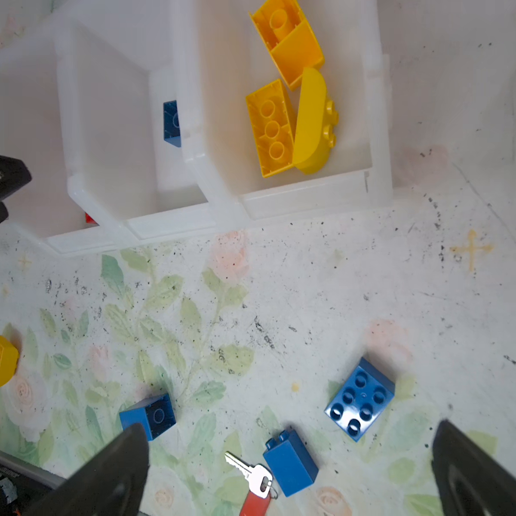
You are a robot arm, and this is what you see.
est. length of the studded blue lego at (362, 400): 0.051 m
